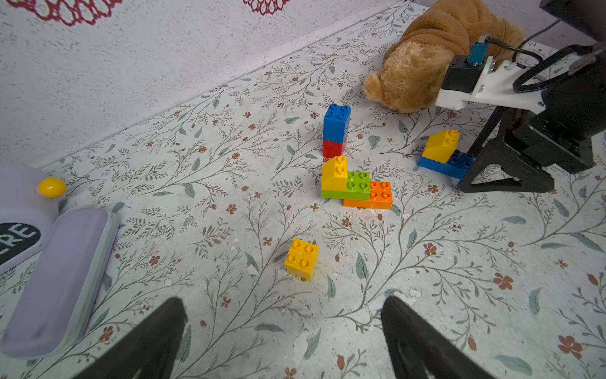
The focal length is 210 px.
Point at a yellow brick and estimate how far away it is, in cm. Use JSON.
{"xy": [442, 142], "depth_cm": 28.5}
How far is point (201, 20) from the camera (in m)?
0.446
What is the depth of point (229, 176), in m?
0.366
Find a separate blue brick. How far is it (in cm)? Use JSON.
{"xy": [337, 113], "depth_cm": 30.6}
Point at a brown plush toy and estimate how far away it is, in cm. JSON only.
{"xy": [440, 36], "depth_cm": 32.4}
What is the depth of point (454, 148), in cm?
28.1
